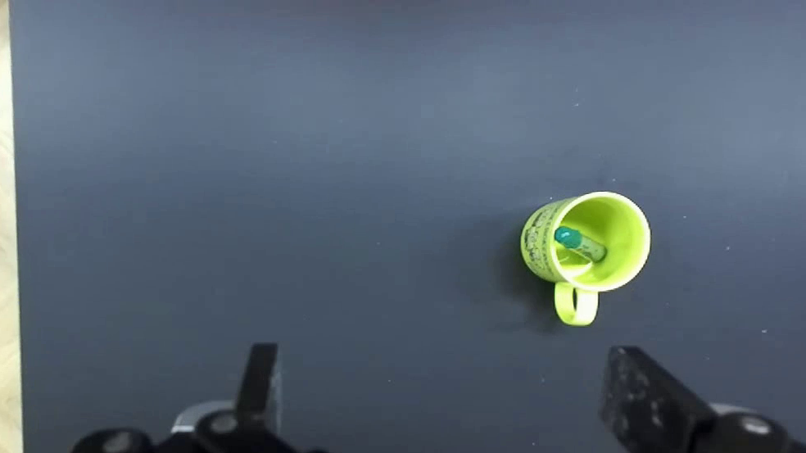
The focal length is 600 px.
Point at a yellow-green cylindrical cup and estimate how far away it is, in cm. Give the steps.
Position in the image: (604, 215)
Edges: (544, 278), (644, 216)
Size in the image = sqrt((644 - 544)^2 + (278 - 216)^2) = 118 px
True size ≈ 10.2 cm
Depth = focal length * true size / size in the image = 600 * 10.2 / 118 = 51.9 cm
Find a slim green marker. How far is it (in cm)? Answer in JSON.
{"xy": [578, 242], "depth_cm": 52.3}
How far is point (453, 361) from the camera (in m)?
0.634
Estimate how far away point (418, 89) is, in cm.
60.8
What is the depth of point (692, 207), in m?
0.615
